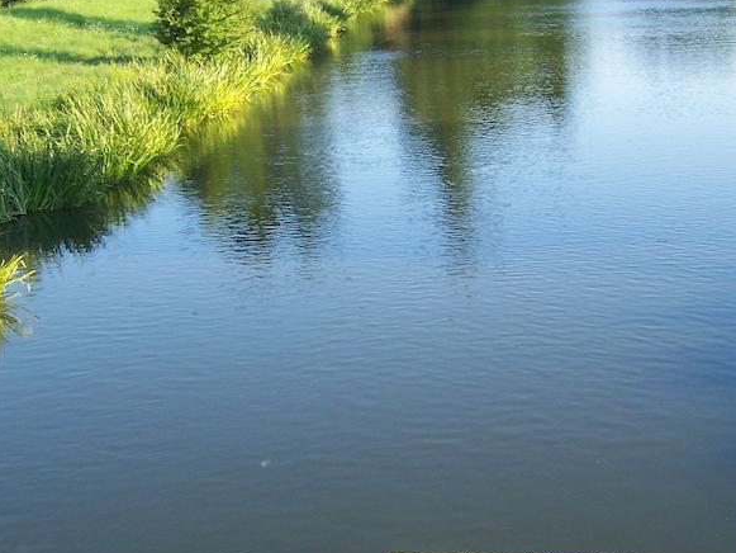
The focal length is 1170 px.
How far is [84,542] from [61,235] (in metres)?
9.31

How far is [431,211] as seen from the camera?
16711 millimetres

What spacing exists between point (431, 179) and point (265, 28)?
697 inches

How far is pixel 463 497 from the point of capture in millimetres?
8553

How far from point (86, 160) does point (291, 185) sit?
3.16m

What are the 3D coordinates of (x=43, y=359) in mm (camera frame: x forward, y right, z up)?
(12188, -3288, -849)

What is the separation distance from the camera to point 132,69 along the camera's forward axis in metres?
25.0

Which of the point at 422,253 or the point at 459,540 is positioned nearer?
the point at 459,540

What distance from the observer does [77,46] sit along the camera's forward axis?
30.6 meters

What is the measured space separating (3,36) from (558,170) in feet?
62.7

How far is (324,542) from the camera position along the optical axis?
26.6 ft

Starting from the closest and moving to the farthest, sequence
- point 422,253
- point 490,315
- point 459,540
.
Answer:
1. point 459,540
2. point 490,315
3. point 422,253

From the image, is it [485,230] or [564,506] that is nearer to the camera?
[564,506]

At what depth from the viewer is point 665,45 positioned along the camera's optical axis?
32929 mm

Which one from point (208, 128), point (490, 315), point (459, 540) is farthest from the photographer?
point (208, 128)

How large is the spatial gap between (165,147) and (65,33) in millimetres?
13509

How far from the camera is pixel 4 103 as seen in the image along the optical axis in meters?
21.8

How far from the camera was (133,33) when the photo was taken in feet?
109

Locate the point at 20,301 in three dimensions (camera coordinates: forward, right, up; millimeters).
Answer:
(14202, -4089, -297)

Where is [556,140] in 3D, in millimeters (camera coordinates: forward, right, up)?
(20950, 3405, 2459)

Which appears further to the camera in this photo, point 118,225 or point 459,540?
point 118,225

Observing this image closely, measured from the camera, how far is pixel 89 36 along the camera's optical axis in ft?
107

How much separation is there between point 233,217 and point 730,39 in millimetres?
20919
